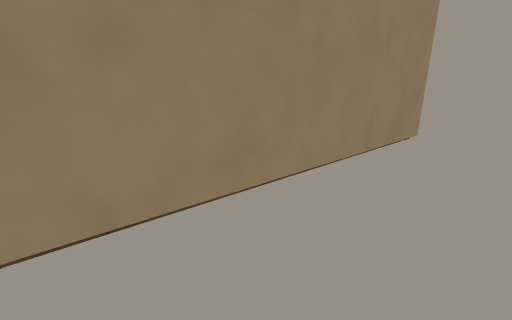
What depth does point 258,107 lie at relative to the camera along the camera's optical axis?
1117 mm

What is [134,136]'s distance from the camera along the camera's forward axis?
78.6 cm

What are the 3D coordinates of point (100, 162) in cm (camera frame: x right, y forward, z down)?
(-46.6, 73.5, 0.7)

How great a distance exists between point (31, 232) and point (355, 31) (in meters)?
1.818

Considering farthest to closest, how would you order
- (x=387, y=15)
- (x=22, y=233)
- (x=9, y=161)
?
(x=387, y=15) > (x=22, y=233) > (x=9, y=161)

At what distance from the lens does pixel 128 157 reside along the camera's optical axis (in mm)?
785

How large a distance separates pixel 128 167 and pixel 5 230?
1.051ft

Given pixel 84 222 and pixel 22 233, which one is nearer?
pixel 22 233

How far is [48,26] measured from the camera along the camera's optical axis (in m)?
0.605

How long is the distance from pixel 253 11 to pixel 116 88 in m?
0.628

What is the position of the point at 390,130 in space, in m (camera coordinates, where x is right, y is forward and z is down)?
(1.235, 2.251, -0.271)

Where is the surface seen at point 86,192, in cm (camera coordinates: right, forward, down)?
(-50.1, 72.5, 9.6)

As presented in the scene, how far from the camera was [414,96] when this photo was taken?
8.269 ft

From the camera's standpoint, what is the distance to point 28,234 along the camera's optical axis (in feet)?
2.145

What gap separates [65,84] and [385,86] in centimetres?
210.2

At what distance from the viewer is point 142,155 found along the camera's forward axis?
2.668 feet

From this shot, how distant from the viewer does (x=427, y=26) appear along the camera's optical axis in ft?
7.859

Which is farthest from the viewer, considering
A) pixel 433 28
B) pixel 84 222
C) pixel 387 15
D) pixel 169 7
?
pixel 433 28

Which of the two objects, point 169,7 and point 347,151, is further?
point 347,151

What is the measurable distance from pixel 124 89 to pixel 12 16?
26.7 centimetres

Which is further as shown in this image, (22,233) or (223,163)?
(223,163)

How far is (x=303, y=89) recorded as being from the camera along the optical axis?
4.291 ft

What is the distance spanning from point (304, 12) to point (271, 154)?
71.5cm
